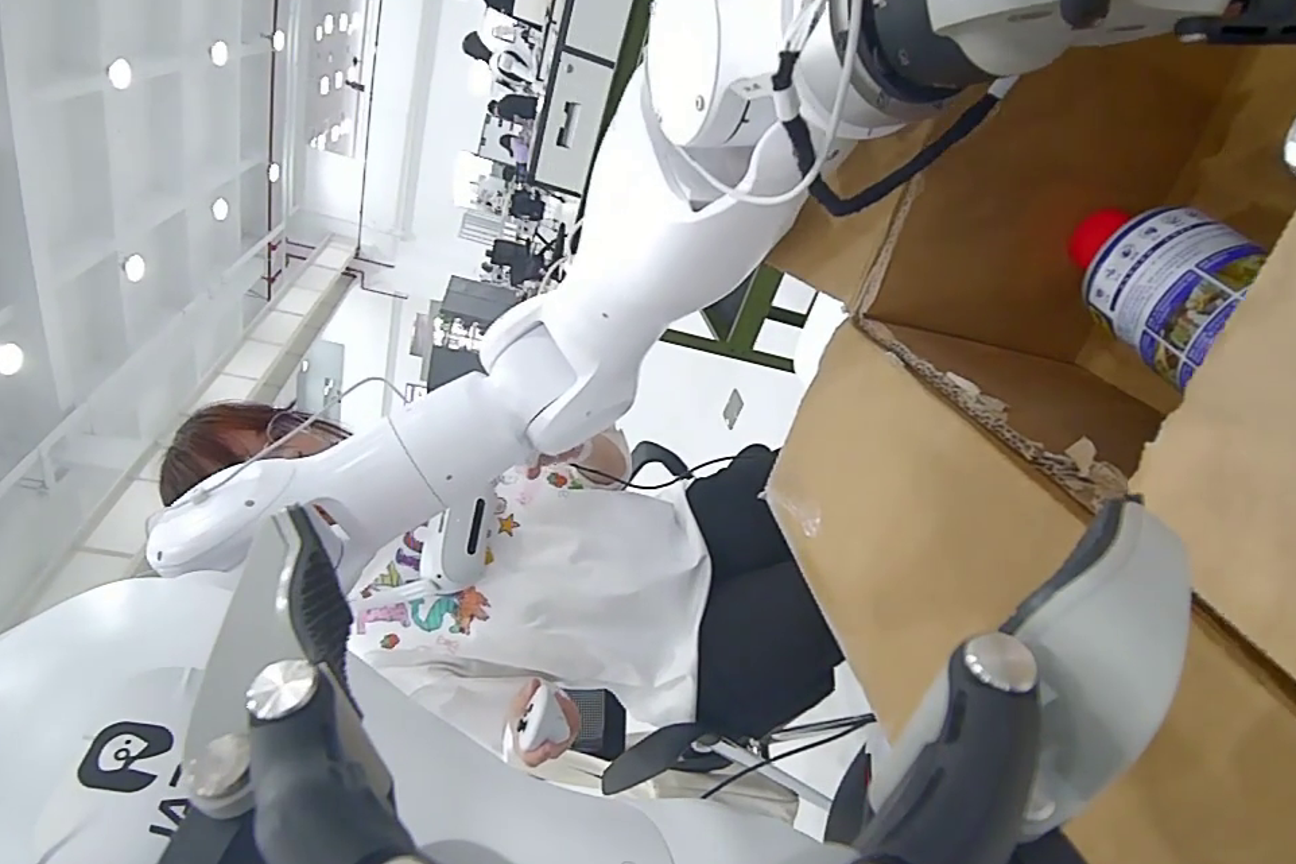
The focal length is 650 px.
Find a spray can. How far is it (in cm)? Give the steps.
Location: (1167, 274)
Endpoints: (1114, 333), (1193, 209)
Span in pixels = √((1193 − 1114)² + (333 − 209)²) = 147 px
Actual span ≈ 6.3 cm
Depth = focal length × actual span ÷ span in pixels = 650 × 6.3 ÷ 147 = 27.9 cm
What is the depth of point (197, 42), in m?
5.096
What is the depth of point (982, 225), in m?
0.337
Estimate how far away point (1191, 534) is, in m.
0.166
